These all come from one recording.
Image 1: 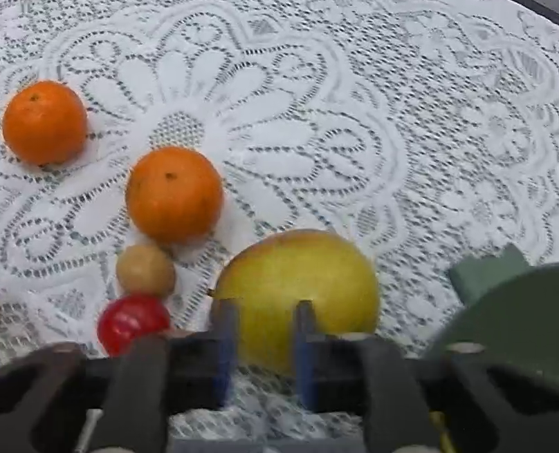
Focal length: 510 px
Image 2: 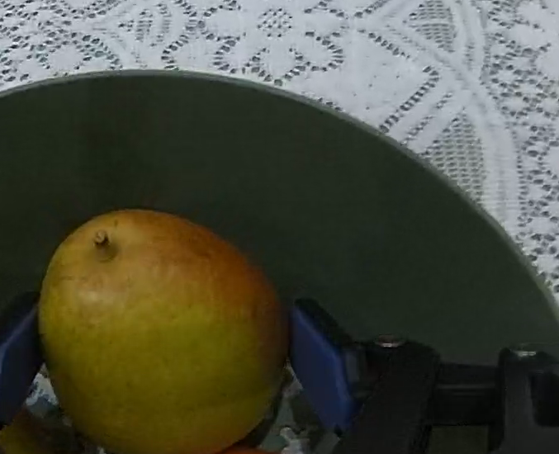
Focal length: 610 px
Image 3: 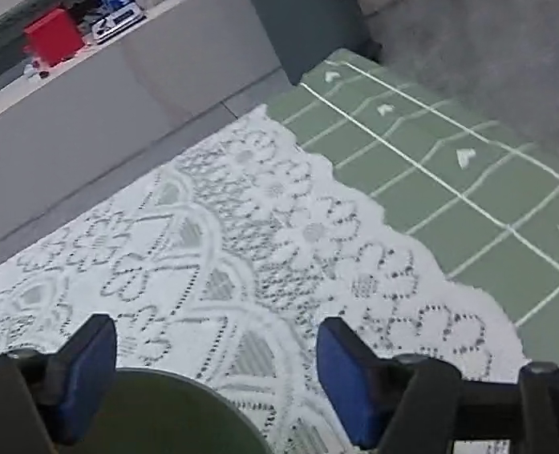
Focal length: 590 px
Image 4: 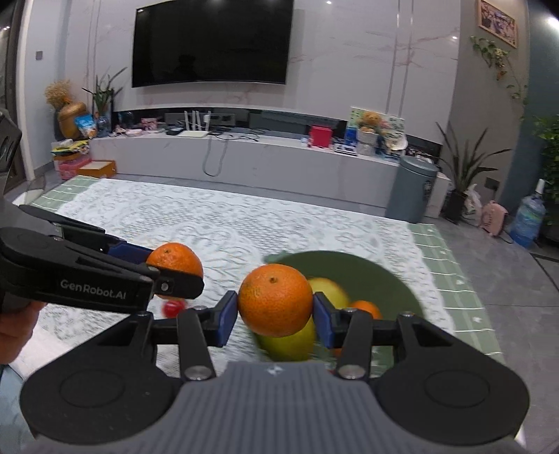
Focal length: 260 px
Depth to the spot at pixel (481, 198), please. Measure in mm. 1680 mm
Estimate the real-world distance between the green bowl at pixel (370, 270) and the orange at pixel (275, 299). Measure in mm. 228 mm
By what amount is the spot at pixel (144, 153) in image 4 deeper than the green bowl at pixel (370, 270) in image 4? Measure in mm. 1405 mm
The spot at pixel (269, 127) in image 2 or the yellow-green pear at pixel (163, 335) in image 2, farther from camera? the spot at pixel (269, 127) in image 2
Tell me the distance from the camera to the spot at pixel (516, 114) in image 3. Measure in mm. 1089 mm
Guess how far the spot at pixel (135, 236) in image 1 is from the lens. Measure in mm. 256 mm
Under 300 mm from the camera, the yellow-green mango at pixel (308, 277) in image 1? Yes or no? yes
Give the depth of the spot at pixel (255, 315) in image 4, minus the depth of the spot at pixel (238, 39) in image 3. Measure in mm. -1417 mm
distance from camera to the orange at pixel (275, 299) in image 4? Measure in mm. 129 mm
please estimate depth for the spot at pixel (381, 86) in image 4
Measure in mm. 1481 mm
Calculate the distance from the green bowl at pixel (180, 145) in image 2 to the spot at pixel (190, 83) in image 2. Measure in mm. 17 mm
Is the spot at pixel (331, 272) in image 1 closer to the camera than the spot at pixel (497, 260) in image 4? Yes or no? yes
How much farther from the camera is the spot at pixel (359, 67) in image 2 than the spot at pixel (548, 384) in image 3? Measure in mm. 159 mm
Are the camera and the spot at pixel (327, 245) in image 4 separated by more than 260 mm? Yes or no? yes
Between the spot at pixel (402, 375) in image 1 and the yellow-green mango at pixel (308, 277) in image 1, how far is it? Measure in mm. 102 mm
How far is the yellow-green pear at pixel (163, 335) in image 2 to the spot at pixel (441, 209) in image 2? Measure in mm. 63 mm
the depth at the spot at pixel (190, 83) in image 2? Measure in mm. 137 mm
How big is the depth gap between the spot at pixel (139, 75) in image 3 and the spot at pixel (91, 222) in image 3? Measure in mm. 986 mm
